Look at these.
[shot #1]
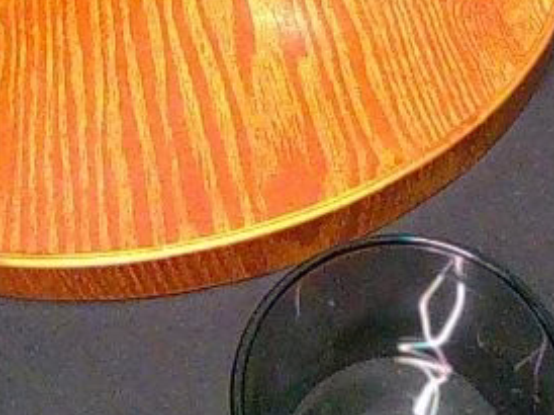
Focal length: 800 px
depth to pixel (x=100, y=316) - 23 cm
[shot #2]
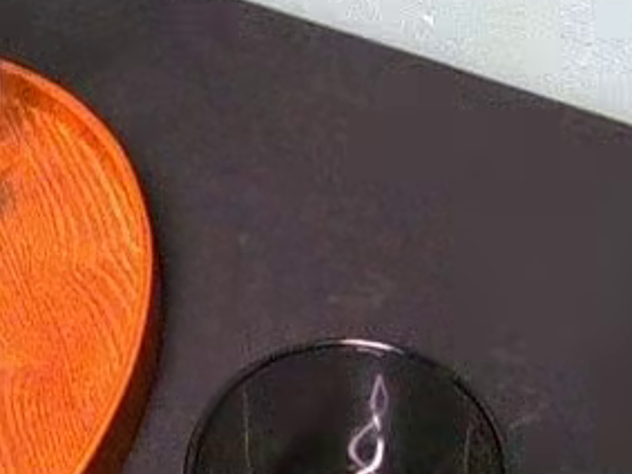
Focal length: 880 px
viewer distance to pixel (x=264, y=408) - 21 cm
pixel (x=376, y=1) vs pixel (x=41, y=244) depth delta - 10 cm
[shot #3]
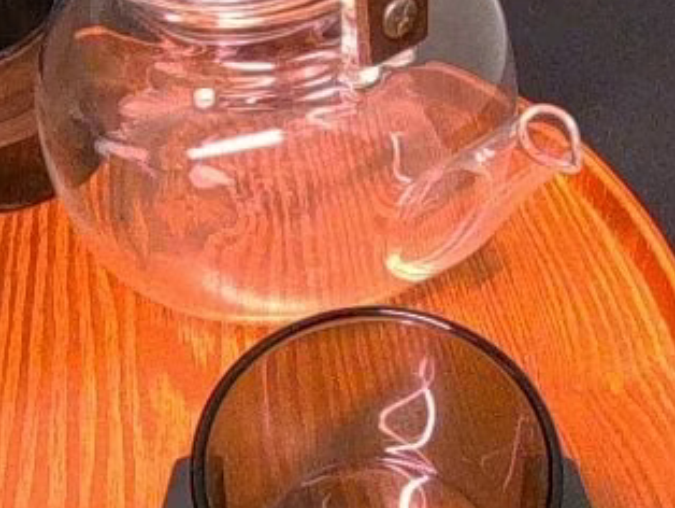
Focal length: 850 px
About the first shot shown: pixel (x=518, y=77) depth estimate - 25 cm
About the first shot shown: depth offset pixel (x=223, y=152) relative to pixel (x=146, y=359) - 4 cm
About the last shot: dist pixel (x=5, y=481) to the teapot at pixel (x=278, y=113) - 12 cm
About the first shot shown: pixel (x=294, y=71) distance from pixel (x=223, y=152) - 4 cm
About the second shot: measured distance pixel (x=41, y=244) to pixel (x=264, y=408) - 14 cm
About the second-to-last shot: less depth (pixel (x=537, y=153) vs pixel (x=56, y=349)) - pixel (x=56, y=349)
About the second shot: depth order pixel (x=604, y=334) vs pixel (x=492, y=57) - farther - pixel (x=492, y=57)
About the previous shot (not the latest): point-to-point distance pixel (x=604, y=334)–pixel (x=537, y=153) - 9 cm
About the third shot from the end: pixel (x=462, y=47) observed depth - 28 cm
